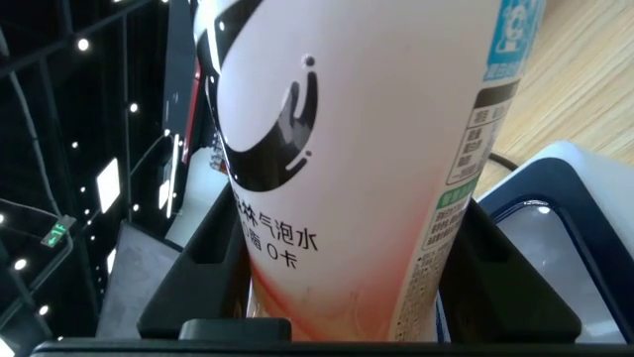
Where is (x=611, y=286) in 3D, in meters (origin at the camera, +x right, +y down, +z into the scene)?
(0.081, 0.030, 0.090)

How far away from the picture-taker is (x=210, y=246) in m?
0.087

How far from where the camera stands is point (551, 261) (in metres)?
0.114

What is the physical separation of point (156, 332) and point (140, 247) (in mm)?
716

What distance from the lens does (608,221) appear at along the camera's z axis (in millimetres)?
96

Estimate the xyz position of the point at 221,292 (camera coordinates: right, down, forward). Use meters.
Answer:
(-0.022, 0.026, 0.074)

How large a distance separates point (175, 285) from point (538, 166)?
0.439 feet

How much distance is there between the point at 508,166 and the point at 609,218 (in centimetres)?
17.3

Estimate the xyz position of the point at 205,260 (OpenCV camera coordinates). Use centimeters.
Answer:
(-2.9, 2.1, 8.4)

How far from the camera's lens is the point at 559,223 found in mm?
114

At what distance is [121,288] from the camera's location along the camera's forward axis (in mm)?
733

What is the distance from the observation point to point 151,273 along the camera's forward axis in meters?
0.706

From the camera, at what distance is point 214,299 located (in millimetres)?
72

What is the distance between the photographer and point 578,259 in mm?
105

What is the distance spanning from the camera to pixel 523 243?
12.6 centimetres
